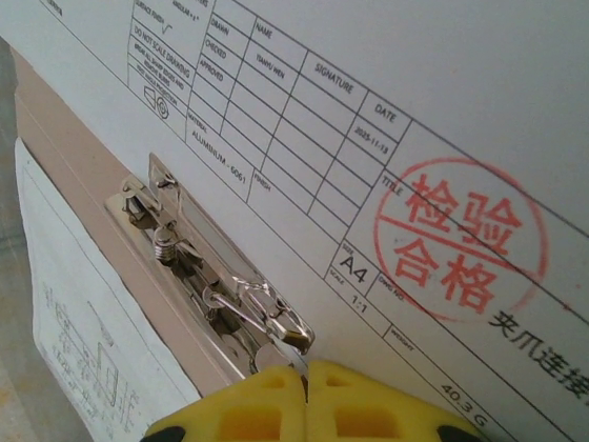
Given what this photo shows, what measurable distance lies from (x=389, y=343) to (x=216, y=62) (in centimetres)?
6.8

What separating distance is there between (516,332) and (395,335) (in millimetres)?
22

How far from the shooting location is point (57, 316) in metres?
0.271

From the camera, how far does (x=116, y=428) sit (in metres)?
0.253

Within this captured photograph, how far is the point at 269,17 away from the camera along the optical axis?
7.6cm

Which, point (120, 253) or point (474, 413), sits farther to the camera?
point (120, 253)

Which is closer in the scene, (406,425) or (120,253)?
(406,425)

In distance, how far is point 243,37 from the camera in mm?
82

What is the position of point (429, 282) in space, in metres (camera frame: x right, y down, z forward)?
(0.022, 0.010, 0.067)

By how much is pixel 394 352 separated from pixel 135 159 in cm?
9.7

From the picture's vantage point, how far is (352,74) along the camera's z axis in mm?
67

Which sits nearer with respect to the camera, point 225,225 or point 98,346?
point 225,225

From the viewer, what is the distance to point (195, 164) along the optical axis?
4.20 inches

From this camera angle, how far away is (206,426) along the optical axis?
0.064m

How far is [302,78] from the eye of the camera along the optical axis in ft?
0.244

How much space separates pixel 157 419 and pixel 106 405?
84 millimetres

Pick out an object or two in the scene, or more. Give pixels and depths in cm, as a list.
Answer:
- folder (76, 135): 16.0 cm

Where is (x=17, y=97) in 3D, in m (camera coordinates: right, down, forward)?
(-0.130, -0.058, 0.198)
